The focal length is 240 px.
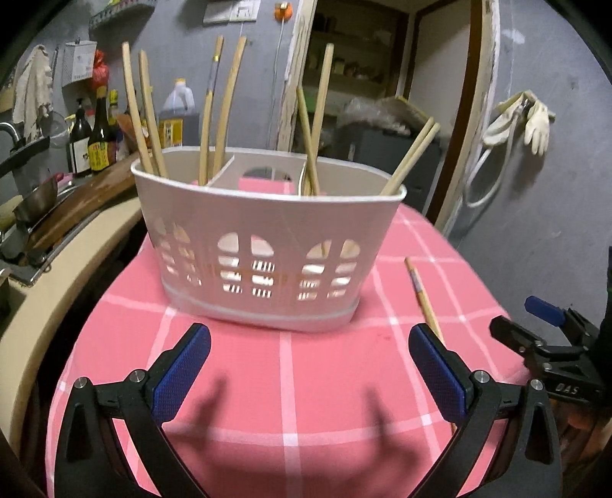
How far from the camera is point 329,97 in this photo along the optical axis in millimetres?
1644

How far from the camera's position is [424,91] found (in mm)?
1169

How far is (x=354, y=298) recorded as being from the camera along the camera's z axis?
0.637ft

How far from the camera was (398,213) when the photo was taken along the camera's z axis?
16.53 inches

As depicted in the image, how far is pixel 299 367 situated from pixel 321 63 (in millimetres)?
2111

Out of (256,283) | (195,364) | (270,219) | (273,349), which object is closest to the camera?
(195,364)

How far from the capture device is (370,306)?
0.764ft

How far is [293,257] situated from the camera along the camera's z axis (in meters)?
0.140

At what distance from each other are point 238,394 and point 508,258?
36.88 inches

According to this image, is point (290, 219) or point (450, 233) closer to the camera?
point (290, 219)

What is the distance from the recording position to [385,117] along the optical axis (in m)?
1.043

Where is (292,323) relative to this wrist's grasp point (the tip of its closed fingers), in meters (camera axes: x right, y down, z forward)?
(-0.012, 0.018, 0.055)

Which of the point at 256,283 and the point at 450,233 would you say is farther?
the point at 450,233

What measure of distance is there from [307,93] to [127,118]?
1.623m

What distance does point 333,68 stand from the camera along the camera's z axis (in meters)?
1.457

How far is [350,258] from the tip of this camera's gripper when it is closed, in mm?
49

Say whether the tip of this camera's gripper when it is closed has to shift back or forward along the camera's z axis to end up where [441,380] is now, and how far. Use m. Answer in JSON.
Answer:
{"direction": "back", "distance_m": 0.060}

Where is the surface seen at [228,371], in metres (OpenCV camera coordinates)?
(-0.059, 0.084, 0.154)

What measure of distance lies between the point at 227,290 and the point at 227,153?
0.345ft

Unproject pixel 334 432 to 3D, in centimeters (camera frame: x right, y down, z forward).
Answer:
(1.8, 11.8, 12.7)

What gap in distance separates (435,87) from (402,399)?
166.4 cm

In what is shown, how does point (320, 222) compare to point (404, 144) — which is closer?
point (320, 222)

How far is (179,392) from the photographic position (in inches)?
2.80

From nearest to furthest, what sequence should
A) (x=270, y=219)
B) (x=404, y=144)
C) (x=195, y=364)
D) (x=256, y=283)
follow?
1. (x=195, y=364)
2. (x=270, y=219)
3. (x=256, y=283)
4. (x=404, y=144)

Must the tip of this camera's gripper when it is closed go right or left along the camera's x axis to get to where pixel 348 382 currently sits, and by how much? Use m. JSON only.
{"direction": "right", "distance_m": 0.032}

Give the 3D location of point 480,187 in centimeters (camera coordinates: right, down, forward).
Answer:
(72.0, -29.3, 74.8)

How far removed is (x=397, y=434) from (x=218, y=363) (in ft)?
0.476
